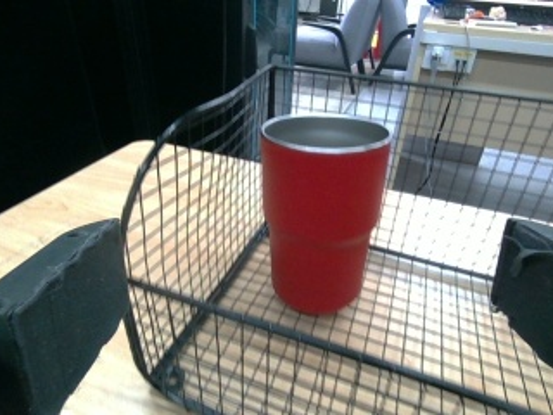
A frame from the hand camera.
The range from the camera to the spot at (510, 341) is two hundred seventy-eight millimetres.
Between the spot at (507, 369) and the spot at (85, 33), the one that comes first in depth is the spot at (507, 369).
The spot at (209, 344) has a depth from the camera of two hundred sixty-eight millimetres.
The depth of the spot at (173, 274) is three hundred thirty-five millimetres.
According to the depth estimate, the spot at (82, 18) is one thousand one hundred sixty millimetres from the camera.
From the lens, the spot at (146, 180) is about four hundred eighty-two millimetres away.
